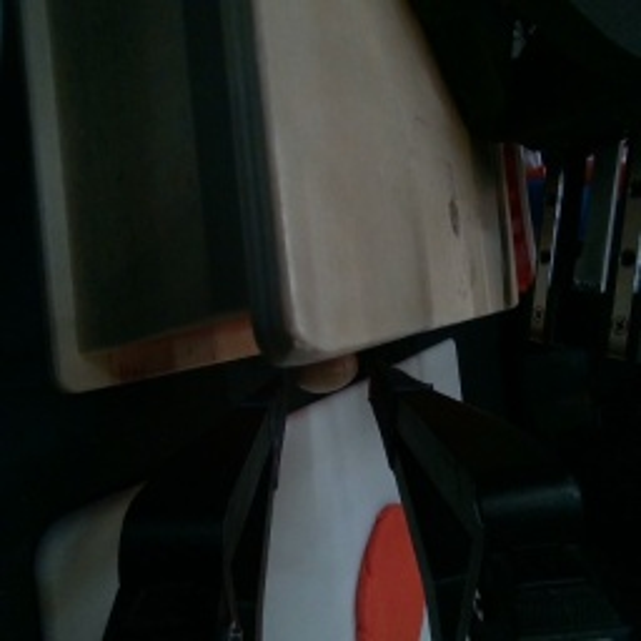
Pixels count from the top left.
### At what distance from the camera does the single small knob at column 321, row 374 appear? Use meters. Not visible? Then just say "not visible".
0.123 m

